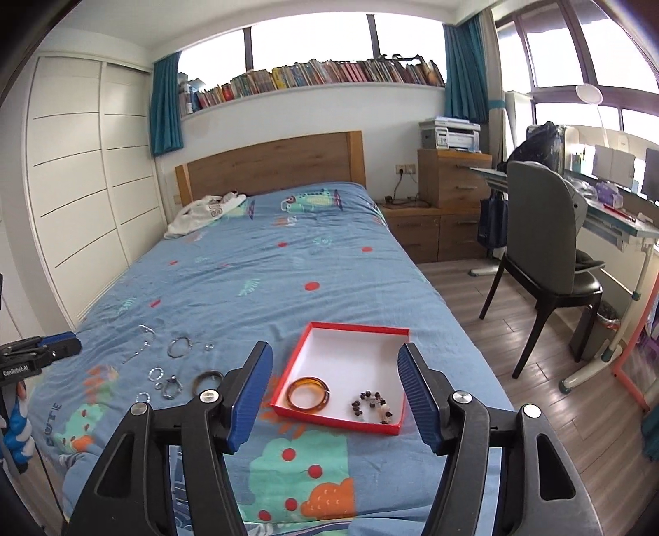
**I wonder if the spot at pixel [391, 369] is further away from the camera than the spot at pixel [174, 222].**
no

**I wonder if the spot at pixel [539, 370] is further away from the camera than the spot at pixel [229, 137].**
no

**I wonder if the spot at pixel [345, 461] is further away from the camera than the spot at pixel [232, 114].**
no

